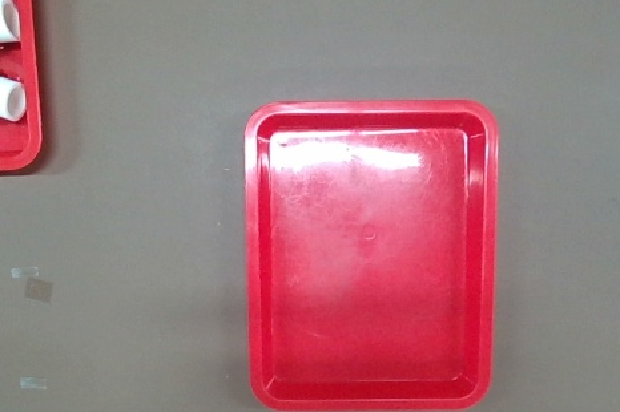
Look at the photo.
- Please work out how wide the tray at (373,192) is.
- 26.3 cm.
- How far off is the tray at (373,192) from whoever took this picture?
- 56.6 cm.
